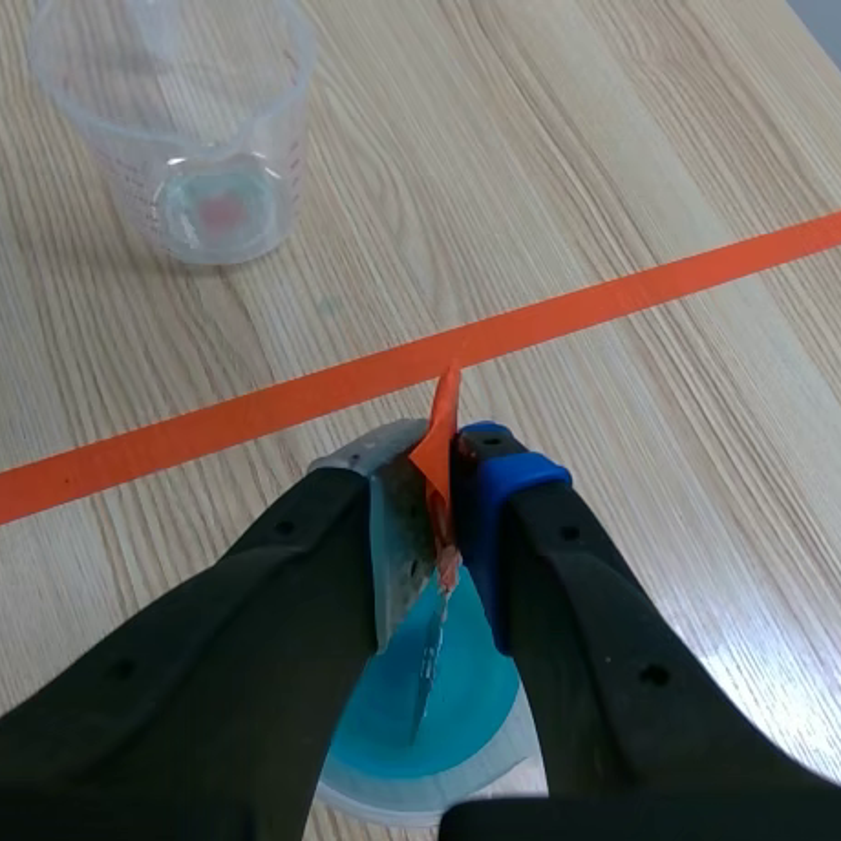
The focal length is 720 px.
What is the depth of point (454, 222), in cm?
35.6
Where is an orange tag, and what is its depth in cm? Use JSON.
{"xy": [430, 456], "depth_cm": 11.1}
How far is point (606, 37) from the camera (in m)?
0.43
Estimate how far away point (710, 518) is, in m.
0.33
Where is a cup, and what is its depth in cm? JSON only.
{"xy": [183, 92], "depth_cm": 33.3}
